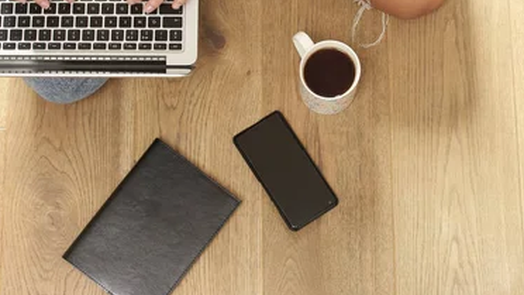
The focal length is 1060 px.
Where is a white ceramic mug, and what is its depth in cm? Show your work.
Pixel: (306, 89)
Opposite edges: (304, 33), (338, 112)
Span in pixels = √((338 − 304)² + (112 − 33)²) = 86 px
Physical span ≈ 11.9 cm
Depth = focal length × physical span ÷ span in pixels = 1060 × 11.9 ÷ 86 = 146.7 cm
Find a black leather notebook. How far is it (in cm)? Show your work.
Pixel: (151, 229)
Opposite edges: (104, 288), (199, 170)
Span in pixels = √((199 − 104)² + (288 − 170)²) = 151 px
Physical span ≈ 21.5 cm
Depth = focal length × physical span ÷ span in pixels = 1060 × 21.5 ÷ 151 = 150.9 cm
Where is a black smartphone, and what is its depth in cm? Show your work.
Pixel: (286, 171)
Opposite edges: (254, 124), (317, 218)
Span in pixels = √((317 − 254)² + (218 − 124)²) = 113 px
Physical span ≈ 16.1 cm
Depth = focal length × physical span ÷ span in pixels = 1060 × 16.1 ÷ 113 = 151.0 cm
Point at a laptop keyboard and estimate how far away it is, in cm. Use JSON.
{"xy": [73, 19], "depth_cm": 136.4}
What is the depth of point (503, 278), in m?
1.522
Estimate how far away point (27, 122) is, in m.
1.542
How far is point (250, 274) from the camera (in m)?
1.512
